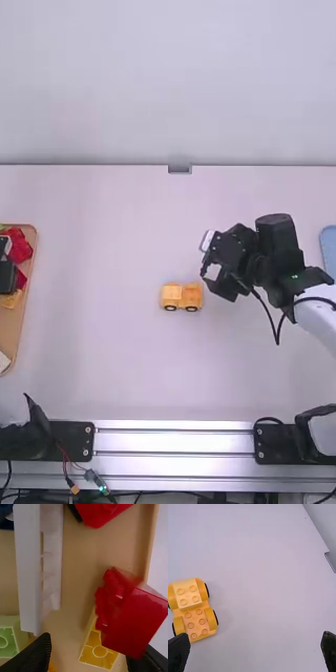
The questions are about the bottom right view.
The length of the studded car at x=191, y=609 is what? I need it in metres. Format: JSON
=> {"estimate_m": 0.090}
